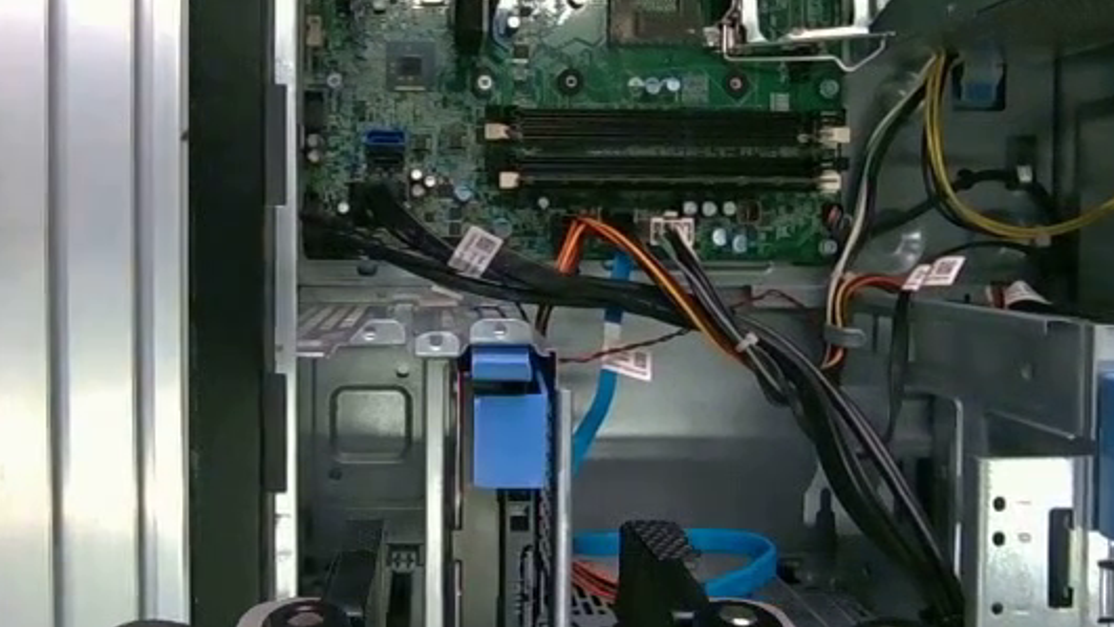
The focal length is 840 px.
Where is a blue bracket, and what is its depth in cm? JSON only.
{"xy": [510, 420], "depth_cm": 23.3}
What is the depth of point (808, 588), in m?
0.379
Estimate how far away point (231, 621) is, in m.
0.215
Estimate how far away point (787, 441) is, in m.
0.395
